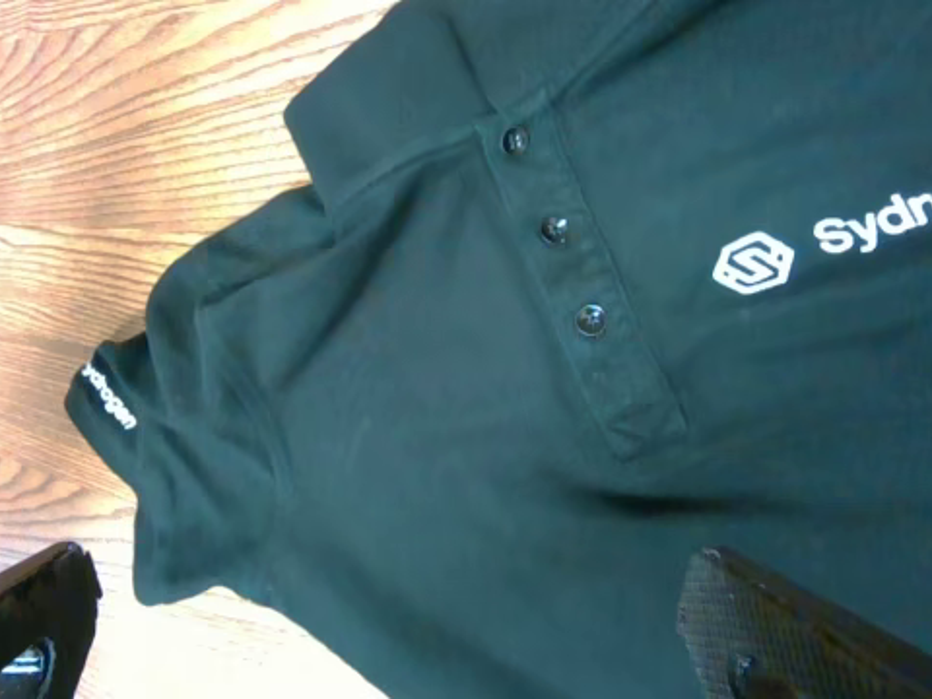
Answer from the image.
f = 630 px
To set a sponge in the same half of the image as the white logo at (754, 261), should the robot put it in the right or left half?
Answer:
Right.
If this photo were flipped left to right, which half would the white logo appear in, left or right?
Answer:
Left.
